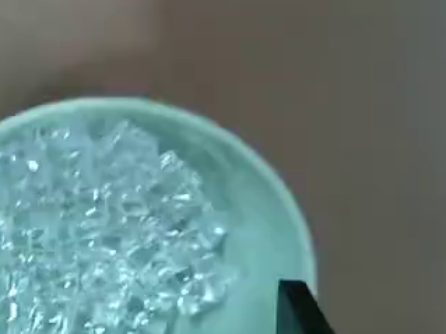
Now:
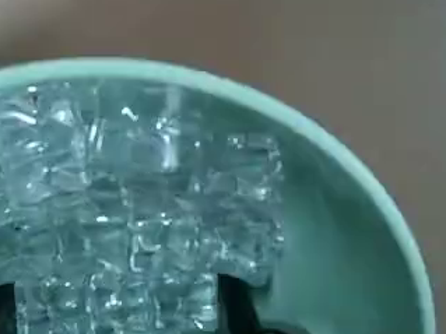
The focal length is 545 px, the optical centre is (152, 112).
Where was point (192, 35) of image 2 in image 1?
[174, 73]
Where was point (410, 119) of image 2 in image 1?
[331, 134]
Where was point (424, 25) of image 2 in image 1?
[339, 68]
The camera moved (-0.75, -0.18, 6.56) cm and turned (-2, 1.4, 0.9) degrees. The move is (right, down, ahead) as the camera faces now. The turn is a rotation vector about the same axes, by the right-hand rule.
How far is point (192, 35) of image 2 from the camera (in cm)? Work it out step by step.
Match in image 1: (174, 73)
Lens distortion: small
Without the rotation = (174, 73) rotated by (2, -1.4, -0.9) degrees = (160, 54)
Shift in x = 160 − 192 = -32 px
Pixels from centre = 160 − 152 = 8 px
Depth = (focal length × move right − pixels from centre × move ahead) / shift = (545 × (-0.75) − 8 × 6.56) / (-32) = (-408.75 − 52.48) / (-32) = -461.23 / (-32) = 14.4 cm
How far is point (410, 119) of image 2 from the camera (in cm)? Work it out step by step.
Match in image 1: (331, 134)
Lens distortion: small
Without the rotation = (331, 134) rotated by (2, -1.4, -0.9) degrees = (316, 112)
Shift in x = 316 − 410 = -94 px
Pixels from centre = 316 − 152 = 164 px
Depth = (focal length × move right − pixels from centre × move ahead) / shift = (545 × (-0.75) − 164 × 6.56) / (-94) = (-408.75 − 1075.84) / (-94) = -1484.59 / (-94) = 15.8 cm
